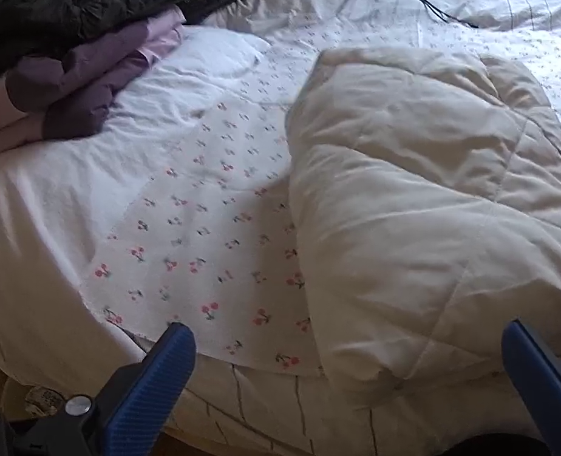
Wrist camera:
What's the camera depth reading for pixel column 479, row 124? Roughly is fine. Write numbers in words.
two hundred five millimetres

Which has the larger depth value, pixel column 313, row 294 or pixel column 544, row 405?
pixel column 313, row 294

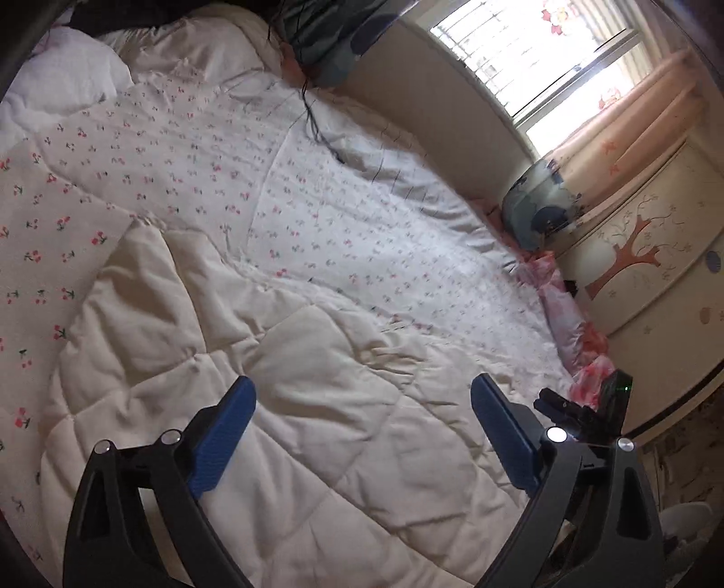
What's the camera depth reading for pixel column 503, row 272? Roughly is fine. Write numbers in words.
eight hundred seventeen millimetres

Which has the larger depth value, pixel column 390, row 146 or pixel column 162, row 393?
pixel column 390, row 146

